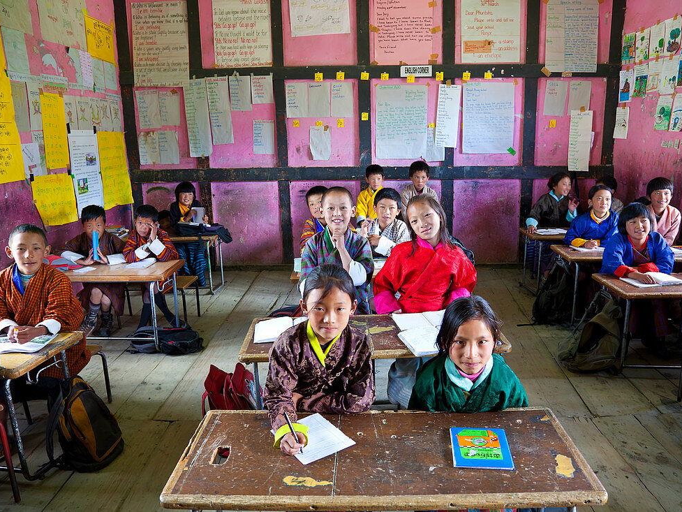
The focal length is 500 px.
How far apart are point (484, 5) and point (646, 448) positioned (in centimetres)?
500

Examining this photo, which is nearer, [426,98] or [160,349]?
[160,349]

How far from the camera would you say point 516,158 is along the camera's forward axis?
20.1 ft

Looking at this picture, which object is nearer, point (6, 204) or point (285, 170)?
point (6, 204)

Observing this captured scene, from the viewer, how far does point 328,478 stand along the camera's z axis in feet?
4.65

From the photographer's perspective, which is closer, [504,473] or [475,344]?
[504,473]

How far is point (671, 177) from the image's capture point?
4.84 metres

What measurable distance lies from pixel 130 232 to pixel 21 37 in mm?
2007

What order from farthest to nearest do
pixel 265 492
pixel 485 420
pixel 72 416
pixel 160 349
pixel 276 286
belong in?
pixel 276 286 → pixel 160 349 → pixel 72 416 → pixel 485 420 → pixel 265 492

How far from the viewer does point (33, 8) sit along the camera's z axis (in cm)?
438

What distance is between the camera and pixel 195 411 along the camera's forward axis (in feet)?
10.3

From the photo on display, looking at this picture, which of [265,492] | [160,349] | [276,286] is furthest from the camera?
[276,286]

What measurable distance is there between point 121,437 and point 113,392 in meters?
0.76

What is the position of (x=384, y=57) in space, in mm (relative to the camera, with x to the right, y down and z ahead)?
(522, -2344, 5946)

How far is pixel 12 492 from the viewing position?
2.40 meters

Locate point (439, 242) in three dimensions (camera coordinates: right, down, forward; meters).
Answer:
(0.55, -0.08, 2.82)

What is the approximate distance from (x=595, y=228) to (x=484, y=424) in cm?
342

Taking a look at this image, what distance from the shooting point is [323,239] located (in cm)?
301

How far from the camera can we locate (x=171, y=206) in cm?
574

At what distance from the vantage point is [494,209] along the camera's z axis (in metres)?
6.28

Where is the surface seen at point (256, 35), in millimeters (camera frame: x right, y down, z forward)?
(-997, -2599, 5969)

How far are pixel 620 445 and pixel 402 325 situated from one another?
1364mm

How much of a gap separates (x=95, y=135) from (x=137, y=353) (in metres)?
2.71
